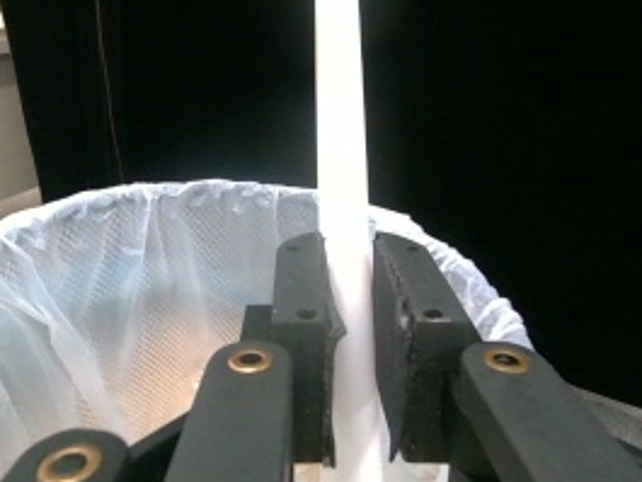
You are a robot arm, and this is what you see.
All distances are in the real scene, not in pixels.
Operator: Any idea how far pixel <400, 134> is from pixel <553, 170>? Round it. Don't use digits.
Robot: fourteen inches
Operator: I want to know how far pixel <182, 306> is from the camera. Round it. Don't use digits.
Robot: thirteen inches
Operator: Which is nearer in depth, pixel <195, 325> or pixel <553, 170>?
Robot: pixel <195, 325>
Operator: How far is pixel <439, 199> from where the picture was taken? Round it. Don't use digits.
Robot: fifty-two inches
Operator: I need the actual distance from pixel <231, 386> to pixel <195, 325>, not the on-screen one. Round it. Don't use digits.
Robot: eleven inches
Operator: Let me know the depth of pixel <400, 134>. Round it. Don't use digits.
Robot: fifty inches
